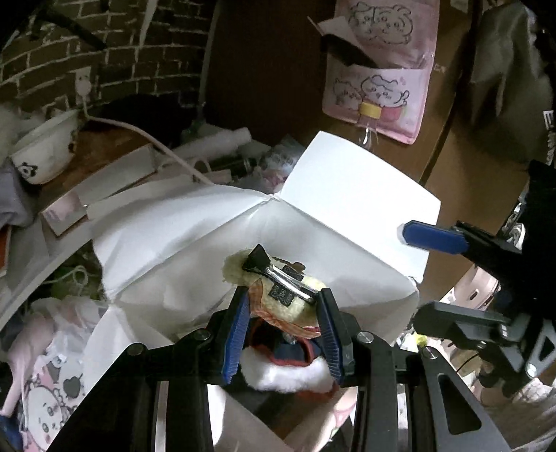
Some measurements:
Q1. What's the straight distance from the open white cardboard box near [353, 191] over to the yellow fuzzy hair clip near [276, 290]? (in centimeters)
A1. 10.0 cm.

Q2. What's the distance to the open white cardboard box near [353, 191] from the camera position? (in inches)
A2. 6.6 in.

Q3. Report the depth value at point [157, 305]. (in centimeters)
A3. 14.9 cm.

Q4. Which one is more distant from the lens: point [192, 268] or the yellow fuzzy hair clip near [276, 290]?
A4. Point [192, 268].

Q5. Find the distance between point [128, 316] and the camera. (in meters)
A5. 0.107 m.

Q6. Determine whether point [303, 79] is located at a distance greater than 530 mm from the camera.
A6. No.

